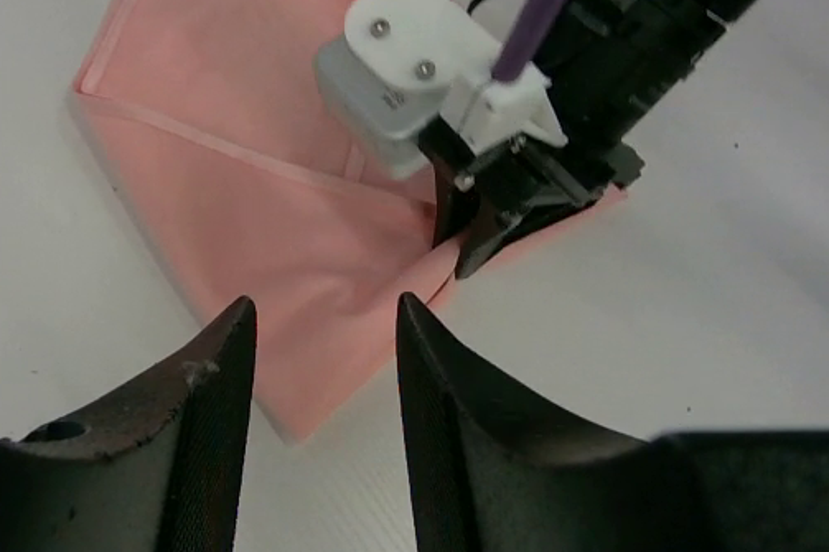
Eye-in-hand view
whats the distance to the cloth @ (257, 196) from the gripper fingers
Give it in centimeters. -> 19
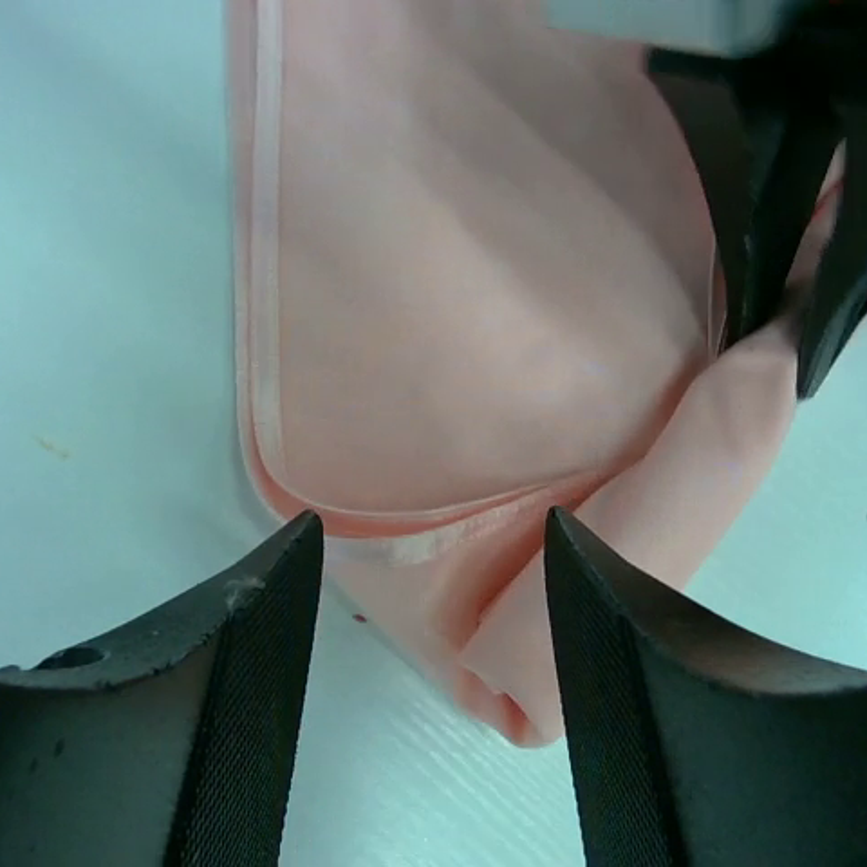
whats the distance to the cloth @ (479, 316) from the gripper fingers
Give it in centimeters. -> 10
